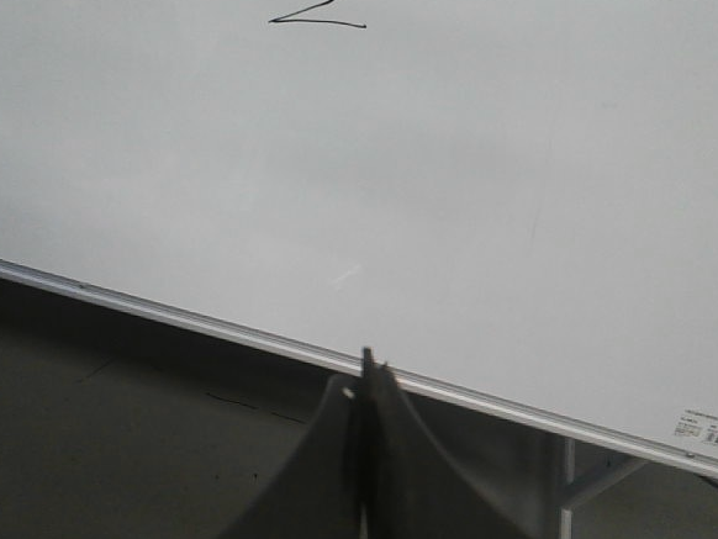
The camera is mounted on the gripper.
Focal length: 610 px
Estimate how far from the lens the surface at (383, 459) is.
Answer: Roughly 8.5 centimetres
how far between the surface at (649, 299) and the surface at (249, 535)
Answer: Roughly 44.3 centimetres
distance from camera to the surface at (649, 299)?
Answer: Roughly 44.9 centimetres
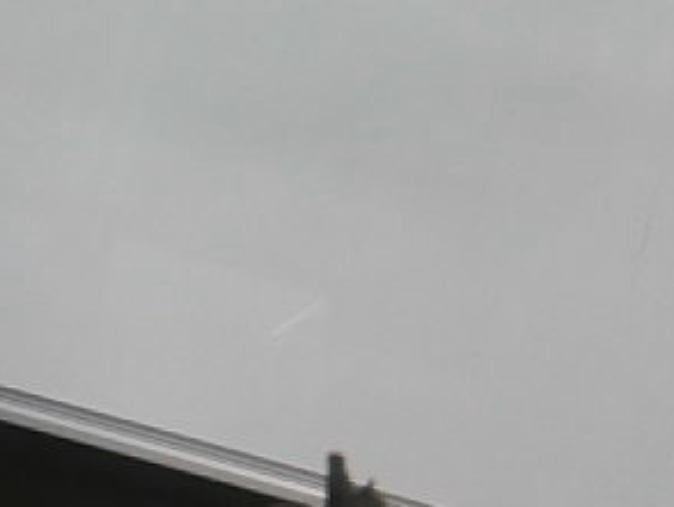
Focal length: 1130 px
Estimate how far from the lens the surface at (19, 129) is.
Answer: Roughly 47.1 centimetres
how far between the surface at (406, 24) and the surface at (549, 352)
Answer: Roughly 14.7 centimetres
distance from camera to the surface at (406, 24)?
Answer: Roughly 42.8 centimetres
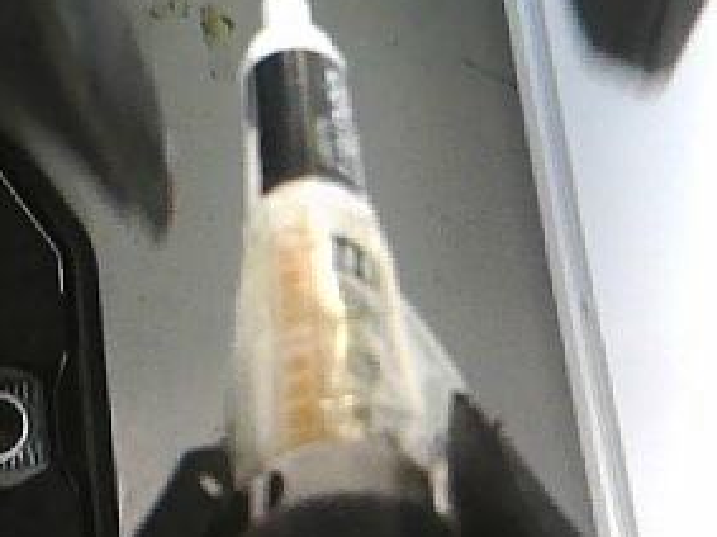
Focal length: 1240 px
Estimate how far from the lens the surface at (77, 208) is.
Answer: Roughly 112.3 centimetres
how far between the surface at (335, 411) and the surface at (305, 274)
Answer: Roughly 2.1 centimetres
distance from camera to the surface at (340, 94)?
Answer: Roughly 16.3 centimetres
